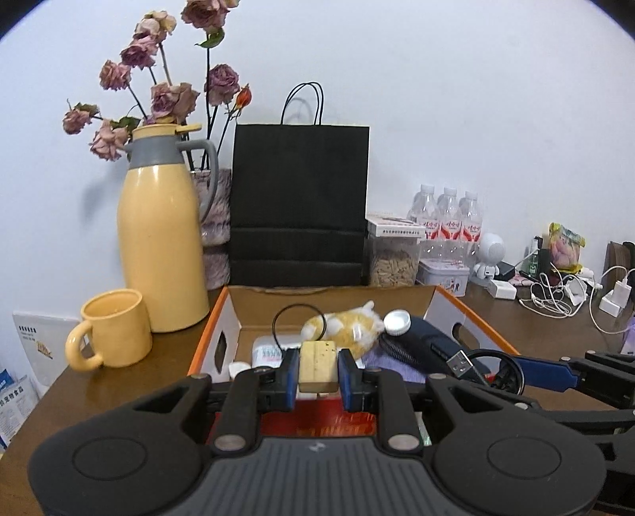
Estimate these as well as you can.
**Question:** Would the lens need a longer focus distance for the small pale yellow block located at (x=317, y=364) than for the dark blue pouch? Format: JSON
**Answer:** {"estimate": "no"}

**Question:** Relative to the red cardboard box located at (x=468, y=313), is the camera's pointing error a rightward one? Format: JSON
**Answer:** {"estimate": "no"}

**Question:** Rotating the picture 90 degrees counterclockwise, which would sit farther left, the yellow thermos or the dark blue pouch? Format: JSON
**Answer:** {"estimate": "the yellow thermos"}

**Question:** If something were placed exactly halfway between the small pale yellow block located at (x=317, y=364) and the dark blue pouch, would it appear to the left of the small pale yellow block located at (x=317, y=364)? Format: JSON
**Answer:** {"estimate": "no"}

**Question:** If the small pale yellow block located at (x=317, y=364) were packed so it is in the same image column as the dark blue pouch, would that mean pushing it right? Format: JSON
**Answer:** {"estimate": "yes"}

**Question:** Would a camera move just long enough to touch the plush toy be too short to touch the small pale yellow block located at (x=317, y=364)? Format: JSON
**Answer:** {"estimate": "no"}

